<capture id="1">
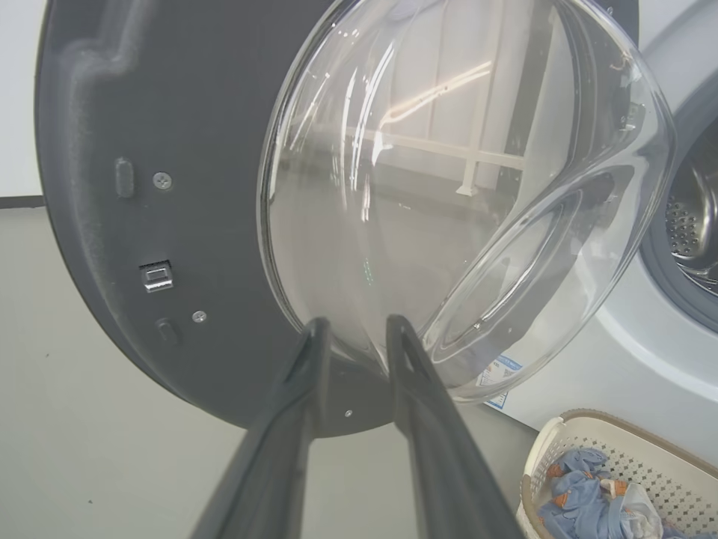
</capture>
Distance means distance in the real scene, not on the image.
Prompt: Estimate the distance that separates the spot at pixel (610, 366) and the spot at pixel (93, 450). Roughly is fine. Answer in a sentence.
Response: The actual distance between the spot at pixel (610, 366) and the spot at pixel (93, 450) is close to 71 centimetres.

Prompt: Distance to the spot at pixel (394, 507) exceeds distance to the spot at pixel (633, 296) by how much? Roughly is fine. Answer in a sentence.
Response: The difference in camera distance, the spot at pixel (394, 507) minus the spot at pixel (633, 296), is 8 centimetres.

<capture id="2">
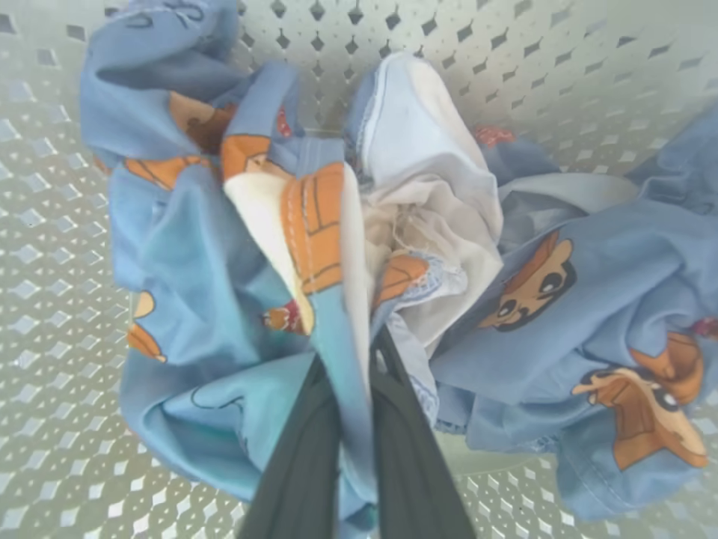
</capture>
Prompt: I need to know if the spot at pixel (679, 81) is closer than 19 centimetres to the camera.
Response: yes

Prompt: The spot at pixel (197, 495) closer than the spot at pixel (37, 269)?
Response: no

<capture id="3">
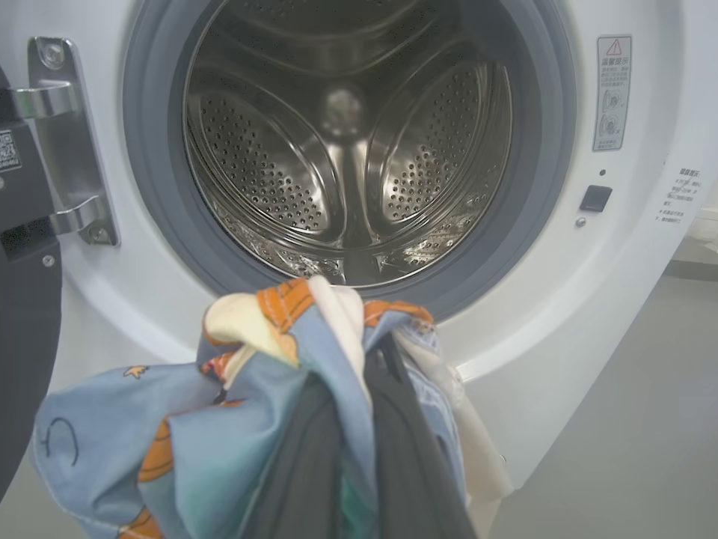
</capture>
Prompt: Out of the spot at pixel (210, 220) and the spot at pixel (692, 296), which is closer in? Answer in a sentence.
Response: Of the spot at pixel (210, 220) and the spot at pixel (692, 296), the lower depth value goes to the spot at pixel (210, 220).

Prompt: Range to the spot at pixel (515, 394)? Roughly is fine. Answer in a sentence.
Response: Seen from the camera, the spot at pixel (515, 394) lies at a depth of 39 centimetres.

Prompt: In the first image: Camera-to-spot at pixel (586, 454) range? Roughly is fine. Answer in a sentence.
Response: Along the camera's viewing axis, the spot at pixel (586, 454) is 48 centimetres out.

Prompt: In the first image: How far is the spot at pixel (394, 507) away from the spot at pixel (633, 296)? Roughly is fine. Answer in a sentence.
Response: The distance of the spot at pixel (394, 507) from the spot at pixel (633, 296) is about 41 centimetres.

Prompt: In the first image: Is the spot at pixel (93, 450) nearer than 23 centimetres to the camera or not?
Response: no

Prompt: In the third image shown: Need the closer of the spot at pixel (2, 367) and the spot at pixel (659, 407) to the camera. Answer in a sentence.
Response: Of the spot at pixel (2, 367) and the spot at pixel (659, 407), nearest the camera position is the spot at pixel (2, 367).

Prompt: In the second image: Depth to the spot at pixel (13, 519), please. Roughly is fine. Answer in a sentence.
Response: The camera is separated from the spot at pixel (13, 519) by 11 centimetres.

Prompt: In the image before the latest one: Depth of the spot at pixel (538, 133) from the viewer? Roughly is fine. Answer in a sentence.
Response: The camera is separated from the spot at pixel (538, 133) by 14 centimetres.

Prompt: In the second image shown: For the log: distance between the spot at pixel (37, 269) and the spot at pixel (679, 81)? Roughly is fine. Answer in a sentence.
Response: The straight-line distance between the spot at pixel (37, 269) and the spot at pixel (679, 81) is 21 centimetres.

